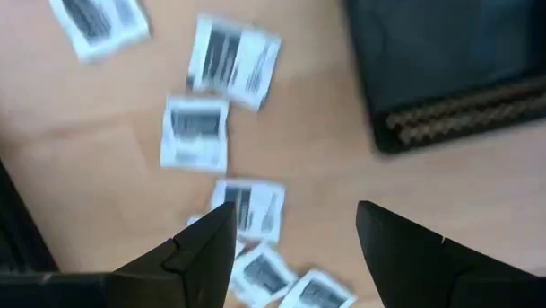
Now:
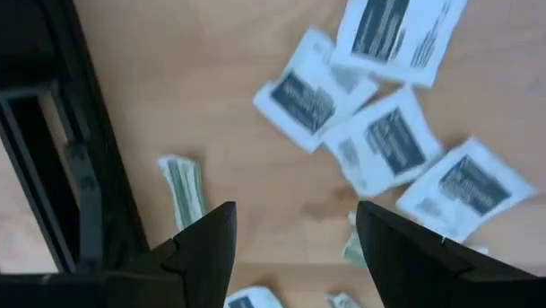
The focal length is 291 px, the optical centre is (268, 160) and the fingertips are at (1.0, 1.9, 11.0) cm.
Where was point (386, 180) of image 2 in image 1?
[266, 299]
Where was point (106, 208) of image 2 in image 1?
out of view
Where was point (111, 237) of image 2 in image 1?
out of view
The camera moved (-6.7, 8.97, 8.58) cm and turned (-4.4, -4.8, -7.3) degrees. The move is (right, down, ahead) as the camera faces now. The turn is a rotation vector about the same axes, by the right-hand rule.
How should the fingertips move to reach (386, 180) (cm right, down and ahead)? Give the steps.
Match in image 1: (266, 299)
Lens distortion: small
Corrected for the turn = (266, 299) rotated by (4.4, 4.8, 7.3) degrees = (274, 273)
Disparity in x = 274 − 386 = -112 px
Pixels from centre = 274 − 268 = 6 px
Depth = (focal length × move right − pixels from centre × move ahead) / disparity = (291 × (-6.7) − 6 × 8.58) / (-112) = (-1949.7 − 51.48) / (-112) = -2001.18 / (-112) = 17.9 cm
Right of the camera = (x − centre x) × depth / focal length = (386 − 268) × 17.9 / 291 = 7.3 cm
Down from the camera = (y − centre y) × depth / focal length = (180 − 160) × 17.9 / 291 = 1.2 cm
Offset = (right, down, depth) − fingertips = (7.3, 1.2, 17.9) − (1.0, 1.9, 11.0) = (6.3, -0.7, 6.9) cm
Is that point where the fingertips would close? no
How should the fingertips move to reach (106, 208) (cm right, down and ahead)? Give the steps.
Match in image 1: out of view, so can't triangulate
Depth ≈ 19.5 cm
Right of the camera ≈ -11.0 cm
Down from the camera ≈ 3.3 cm
Offset = (right, down, depth) − fingertips = (-11.0, 3.3, 19.5) − (1.0, 1.9, 11.0) = (-12.0, 1.4, 8.5) cm
Is that point where the fingertips would close? no
